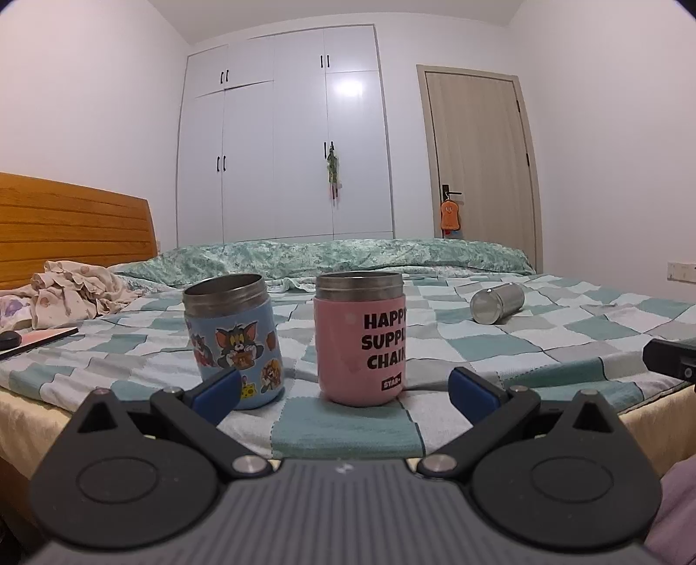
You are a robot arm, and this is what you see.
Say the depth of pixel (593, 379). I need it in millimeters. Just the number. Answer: 230
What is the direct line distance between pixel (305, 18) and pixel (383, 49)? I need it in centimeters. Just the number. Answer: 80.1
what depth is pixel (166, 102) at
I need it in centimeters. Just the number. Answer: 204.8
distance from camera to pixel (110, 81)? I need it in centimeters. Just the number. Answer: 132.7
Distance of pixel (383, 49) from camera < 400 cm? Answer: yes
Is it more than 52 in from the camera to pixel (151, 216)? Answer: yes
